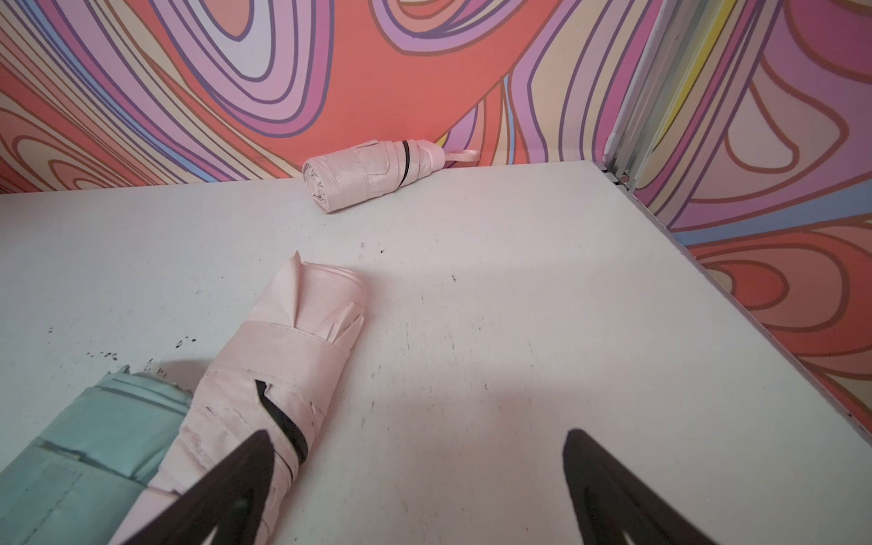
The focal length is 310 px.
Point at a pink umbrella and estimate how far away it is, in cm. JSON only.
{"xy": [349, 176], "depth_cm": 30.6}
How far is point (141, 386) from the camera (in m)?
0.16
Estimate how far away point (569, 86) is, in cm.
37.0
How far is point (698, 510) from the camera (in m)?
0.15
